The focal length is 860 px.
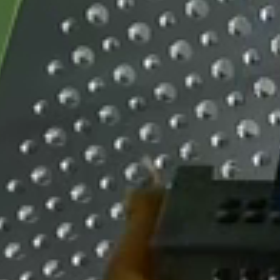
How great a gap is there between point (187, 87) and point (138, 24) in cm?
3.4

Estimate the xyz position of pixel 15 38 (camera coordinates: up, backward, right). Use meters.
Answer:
(0.045, -0.396, -0.054)

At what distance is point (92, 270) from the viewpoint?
1.348 feet

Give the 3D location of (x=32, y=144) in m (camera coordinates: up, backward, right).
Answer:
(-0.002, -0.408, -0.048)

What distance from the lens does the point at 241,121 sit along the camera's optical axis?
37.0 centimetres

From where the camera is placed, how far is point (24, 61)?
15.63 inches

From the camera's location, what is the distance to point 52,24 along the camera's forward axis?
0.388 m

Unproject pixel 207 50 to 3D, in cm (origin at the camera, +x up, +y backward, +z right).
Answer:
(3.8, -36.7, 2.8)

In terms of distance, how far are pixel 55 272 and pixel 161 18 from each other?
5.20 inches

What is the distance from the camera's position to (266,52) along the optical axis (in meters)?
0.358

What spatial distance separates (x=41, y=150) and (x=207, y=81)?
0.279 feet

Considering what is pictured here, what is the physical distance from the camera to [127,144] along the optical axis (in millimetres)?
392

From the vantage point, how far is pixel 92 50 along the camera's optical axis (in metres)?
0.385

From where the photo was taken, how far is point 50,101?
15.66 inches

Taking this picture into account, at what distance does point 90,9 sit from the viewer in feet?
1.250

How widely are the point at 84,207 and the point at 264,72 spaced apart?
0.106m
